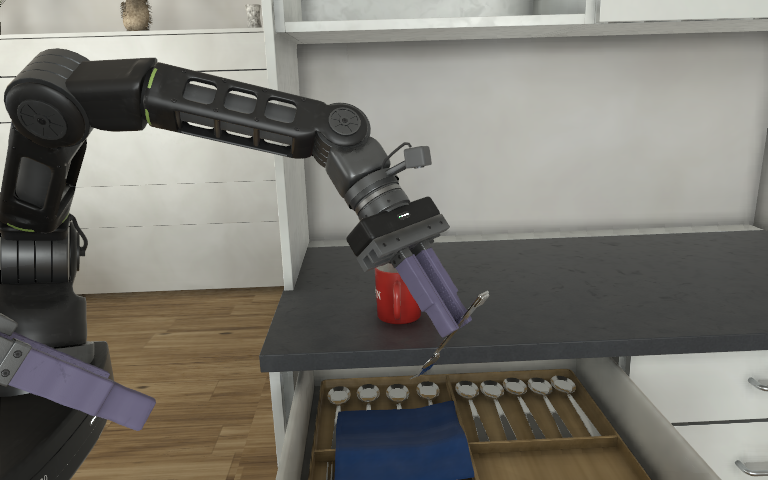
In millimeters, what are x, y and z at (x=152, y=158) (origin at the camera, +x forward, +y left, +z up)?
(3507, 1408, 496)

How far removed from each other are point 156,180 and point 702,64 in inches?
119.91

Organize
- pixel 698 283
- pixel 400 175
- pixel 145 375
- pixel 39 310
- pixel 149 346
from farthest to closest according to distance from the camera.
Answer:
pixel 149 346 > pixel 145 375 > pixel 400 175 > pixel 698 283 > pixel 39 310

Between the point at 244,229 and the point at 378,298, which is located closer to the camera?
the point at 378,298

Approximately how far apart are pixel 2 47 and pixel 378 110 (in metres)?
2.984

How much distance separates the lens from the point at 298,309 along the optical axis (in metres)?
1.049

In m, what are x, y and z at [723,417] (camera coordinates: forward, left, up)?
(0.998, -0.588, -0.307)

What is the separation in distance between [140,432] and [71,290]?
1631 mm

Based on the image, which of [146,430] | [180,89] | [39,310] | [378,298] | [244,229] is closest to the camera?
[180,89]

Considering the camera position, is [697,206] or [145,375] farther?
[145,375]

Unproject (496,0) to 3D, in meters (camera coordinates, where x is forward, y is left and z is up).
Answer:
(1.352, -0.264, 0.561)

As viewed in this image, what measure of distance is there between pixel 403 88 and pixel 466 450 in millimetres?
887

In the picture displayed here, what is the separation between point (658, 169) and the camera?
148.7cm

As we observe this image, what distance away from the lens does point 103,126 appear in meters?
0.676

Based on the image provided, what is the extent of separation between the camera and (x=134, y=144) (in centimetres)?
348.0

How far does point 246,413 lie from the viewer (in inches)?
93.82

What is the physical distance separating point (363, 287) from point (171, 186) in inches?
108.43

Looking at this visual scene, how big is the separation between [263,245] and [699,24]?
293.3cm

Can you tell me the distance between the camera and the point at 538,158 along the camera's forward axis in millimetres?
1467

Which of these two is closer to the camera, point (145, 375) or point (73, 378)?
point (73, 378)

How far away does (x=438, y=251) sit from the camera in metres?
1.373

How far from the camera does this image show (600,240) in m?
1.423

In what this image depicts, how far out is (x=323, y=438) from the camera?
926 mm
